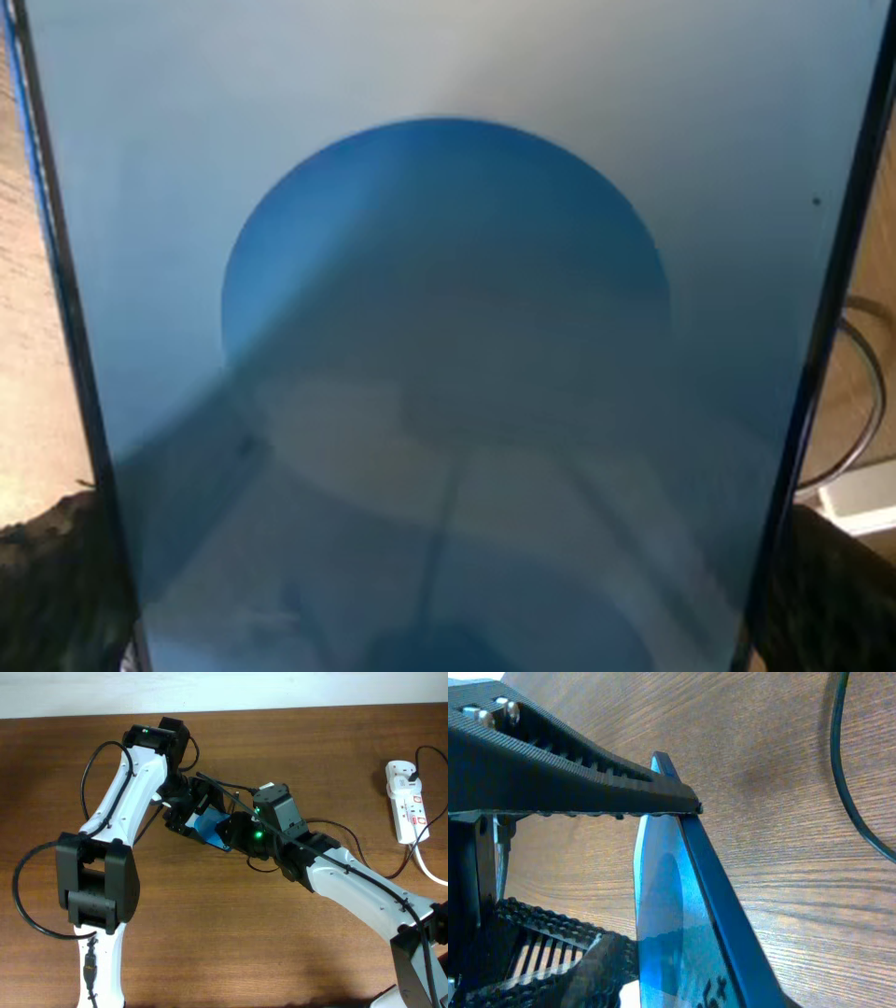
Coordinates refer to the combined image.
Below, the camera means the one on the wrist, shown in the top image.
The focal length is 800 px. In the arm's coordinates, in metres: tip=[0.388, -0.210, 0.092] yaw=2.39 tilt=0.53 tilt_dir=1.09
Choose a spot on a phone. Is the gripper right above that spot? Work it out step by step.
Phone: at (461, 259)
Going straight down, the gripper lands at: (450, 543)
Gap right in the image ≈ 0.003 m
Gap up in the image ≈ 0.037 m
Image right, in the arm's axes = (cos(yaw), sin(yaw)) = (cos(2.39), sin(2.39)) = (-0.731, 0.683)
Image up, in the arm's axes = (-sin(yaw), cos(yaw)) = (-0.683, -0.731)
Move = gap right · image right + gap up · image up = 0.003 · (-0.731, 0.683) + 0.037 · (-0.683, -0.731) = (-0.027, -0.025) m
Goal = tip + move = (0.388, -0.210) + (-0.027, -0.025) = (0.361, -0.235) m
Length of the move = √((-0.027)² + (-0.025)²) = 0.037 m
Lined up (within 0.02 m)? 0.037 ≥ 0.02, so no
